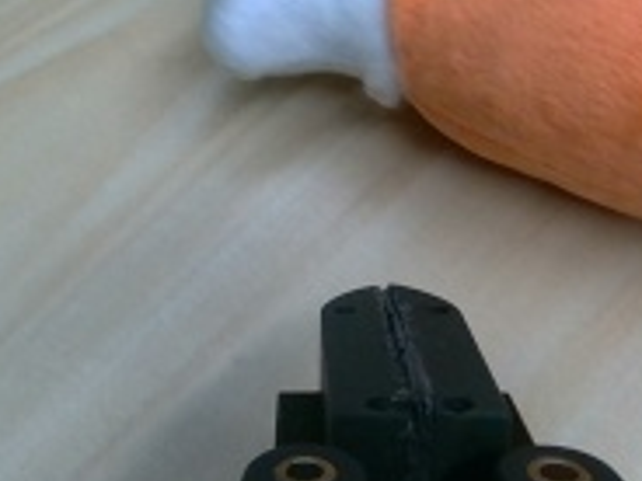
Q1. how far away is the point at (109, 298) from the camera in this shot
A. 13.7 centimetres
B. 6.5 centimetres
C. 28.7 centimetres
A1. A

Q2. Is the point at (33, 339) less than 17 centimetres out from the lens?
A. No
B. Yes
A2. B

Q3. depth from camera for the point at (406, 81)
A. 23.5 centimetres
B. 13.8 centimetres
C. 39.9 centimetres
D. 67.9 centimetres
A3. B

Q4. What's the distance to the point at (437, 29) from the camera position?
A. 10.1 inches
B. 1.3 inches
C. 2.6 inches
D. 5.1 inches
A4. D

